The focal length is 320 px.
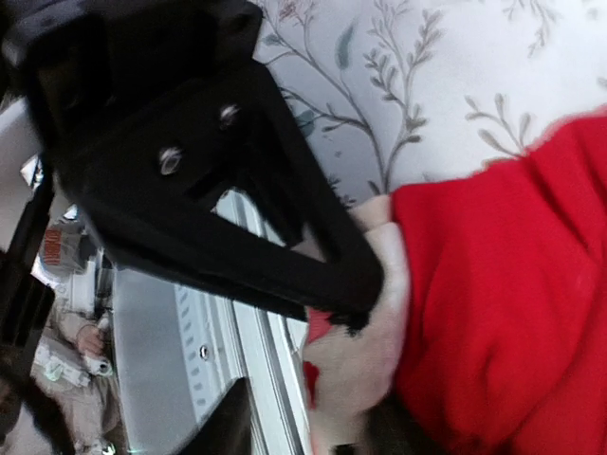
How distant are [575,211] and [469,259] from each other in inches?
1.10

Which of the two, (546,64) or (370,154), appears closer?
(546,64)

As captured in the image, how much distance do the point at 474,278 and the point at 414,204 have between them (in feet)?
0.09

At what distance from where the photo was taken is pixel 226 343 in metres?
0.17

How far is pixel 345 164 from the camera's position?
4.76 inches

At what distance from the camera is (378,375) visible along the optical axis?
73 mm

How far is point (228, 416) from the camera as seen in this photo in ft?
0.25

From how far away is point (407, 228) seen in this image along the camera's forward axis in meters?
0.09

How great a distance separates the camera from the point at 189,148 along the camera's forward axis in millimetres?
73

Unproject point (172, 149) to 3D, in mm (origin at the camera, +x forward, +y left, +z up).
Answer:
(70, 31, 18)

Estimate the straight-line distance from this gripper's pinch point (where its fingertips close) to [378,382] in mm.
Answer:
30

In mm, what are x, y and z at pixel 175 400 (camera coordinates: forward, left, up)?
(229, 108, -147)

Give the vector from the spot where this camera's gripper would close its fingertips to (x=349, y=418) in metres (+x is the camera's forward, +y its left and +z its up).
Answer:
(-0.022, -0.010, 0.003)

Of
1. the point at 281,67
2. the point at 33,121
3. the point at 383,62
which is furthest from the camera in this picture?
the point at 281,67

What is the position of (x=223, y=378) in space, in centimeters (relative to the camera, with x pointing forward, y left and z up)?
(16.8, 4.7, -8.8)

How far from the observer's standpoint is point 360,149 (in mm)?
116

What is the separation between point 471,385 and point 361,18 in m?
0.14

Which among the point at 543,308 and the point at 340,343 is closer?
the point at 543,308

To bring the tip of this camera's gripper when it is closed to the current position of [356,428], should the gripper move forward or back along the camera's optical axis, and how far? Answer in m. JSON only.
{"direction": "back", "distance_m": 0.023}

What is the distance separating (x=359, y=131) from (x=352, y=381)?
0.09 meters

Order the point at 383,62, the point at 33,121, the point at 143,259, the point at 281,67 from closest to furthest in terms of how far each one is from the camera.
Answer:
the point at 33,121 → the point at 143,259 → the point at 383,62 → the point at 281,67

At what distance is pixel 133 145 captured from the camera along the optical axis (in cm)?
6.3

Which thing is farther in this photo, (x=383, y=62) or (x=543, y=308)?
(x=383, y=62)

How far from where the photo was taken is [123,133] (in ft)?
0.20

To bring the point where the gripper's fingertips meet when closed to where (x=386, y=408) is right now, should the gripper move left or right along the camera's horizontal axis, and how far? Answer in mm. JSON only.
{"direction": "right", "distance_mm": 20}

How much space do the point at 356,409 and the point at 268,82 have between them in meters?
0.09

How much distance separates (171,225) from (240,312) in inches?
4.36
